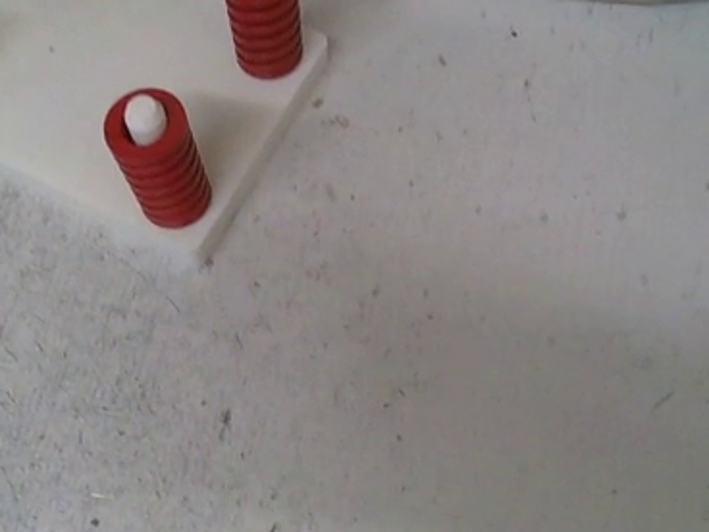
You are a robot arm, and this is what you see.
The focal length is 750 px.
What's the depth of the spot at pixel (397, 259) in this frame in cm? -> Approximately 31.2 centimetres.
Let me know the depth of the spot at pixel (367, 110). Report lengths in cm. -> 34.2 centimetres, roughly.
Depth to the spot at pixel (603, 349), please. Report lengths in cm. -> Maybe 29.9 centimetres.
How far is the spot at pixel (343, 261) located from the spot at pixel (603, 349) in cm? -> Approximately 10.7 centimetres.
How far would I have to move to get from the spot at pixel (582, 205) to the spot at pixel (698, 519) in a straight line in cm? -> Straight line: 13.0 centimetres.
Which of these is closer to the viewer: the spot at pixel (582, 205) or the spot at pixel (698, 519)? -> The spot at pixel (698, 519) is closer to the camera.
the depth at the spot at pixel (343, 261) in cm? -> About 31.1 centimetres.
How far away from the viewer does the spot at pixel (182, 68) sit in cm? -> About 33.4 centimetres.
